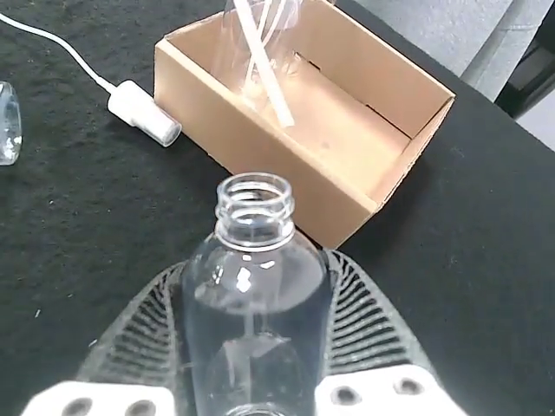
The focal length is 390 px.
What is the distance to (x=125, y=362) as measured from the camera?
84mm

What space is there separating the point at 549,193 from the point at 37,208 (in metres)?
0.375

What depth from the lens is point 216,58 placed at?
0.880ft

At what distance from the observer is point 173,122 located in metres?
0.241

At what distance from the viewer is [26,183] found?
0.675 ft

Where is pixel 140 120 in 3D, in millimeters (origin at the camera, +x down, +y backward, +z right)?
(-50, -237, -79)

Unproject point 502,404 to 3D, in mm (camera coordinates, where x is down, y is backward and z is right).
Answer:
(113, -221, 129)

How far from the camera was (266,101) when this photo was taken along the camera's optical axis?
28.5 centimetres

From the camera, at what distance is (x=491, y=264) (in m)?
0.271

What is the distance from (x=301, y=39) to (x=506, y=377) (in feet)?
0.904

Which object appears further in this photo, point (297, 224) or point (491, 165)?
point (491, 165)

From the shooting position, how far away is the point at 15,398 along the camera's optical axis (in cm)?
16.0

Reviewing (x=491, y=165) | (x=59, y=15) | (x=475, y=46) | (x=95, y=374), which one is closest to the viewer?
(x=95, y=374)

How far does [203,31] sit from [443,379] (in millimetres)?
247

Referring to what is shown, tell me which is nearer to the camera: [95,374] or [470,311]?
[95,374]

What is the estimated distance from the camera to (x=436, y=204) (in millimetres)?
284

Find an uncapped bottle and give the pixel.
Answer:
[257,294]

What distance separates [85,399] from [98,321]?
4.67 inches
